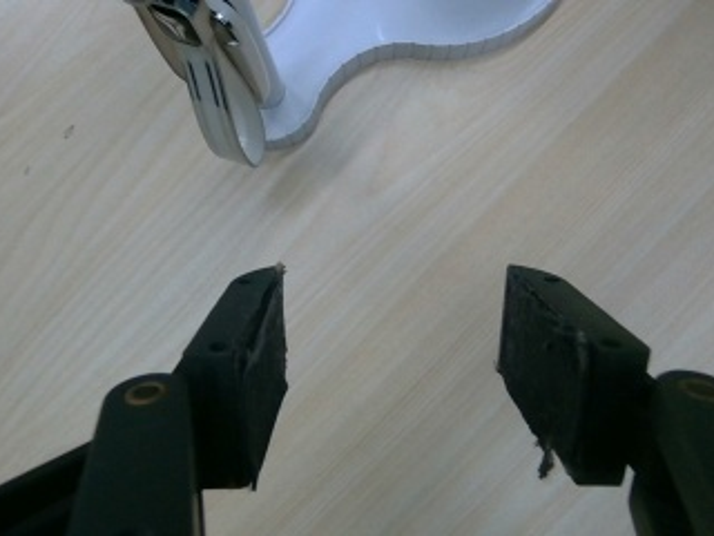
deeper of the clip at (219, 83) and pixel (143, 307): Pixel (143, 307).
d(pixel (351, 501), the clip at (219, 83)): 221 millimetres.
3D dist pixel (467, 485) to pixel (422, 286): 111 millimetres.
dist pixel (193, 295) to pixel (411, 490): 163 millimetres.
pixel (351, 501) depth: 266 millimetres.
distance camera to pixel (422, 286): 272 millimetres.
